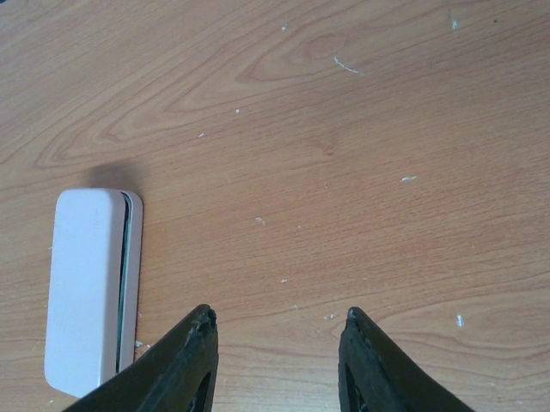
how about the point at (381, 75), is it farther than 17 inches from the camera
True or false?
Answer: False
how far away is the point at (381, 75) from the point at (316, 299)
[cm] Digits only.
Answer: 15.5
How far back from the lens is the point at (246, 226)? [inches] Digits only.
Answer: 9.8
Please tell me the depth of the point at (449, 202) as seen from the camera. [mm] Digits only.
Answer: 200
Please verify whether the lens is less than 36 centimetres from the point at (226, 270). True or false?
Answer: True
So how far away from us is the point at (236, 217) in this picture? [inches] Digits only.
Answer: 9.9
